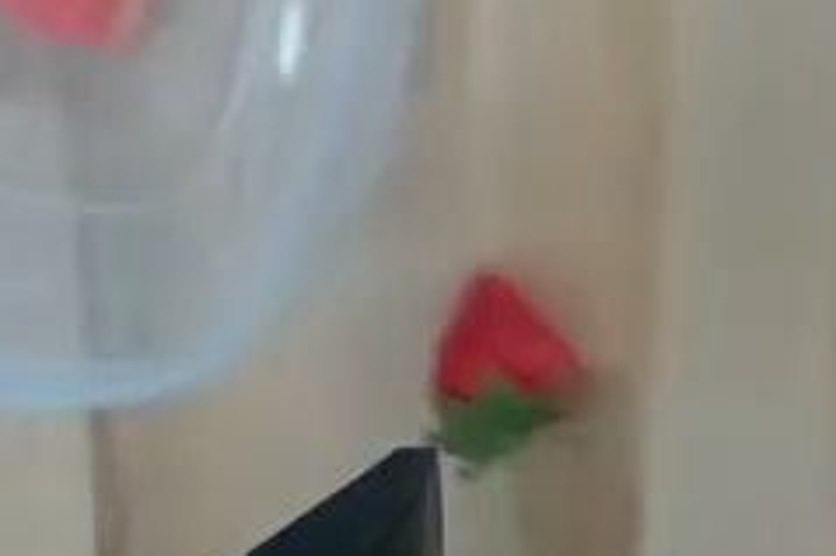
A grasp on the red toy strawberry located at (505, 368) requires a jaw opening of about 3.2 cm.
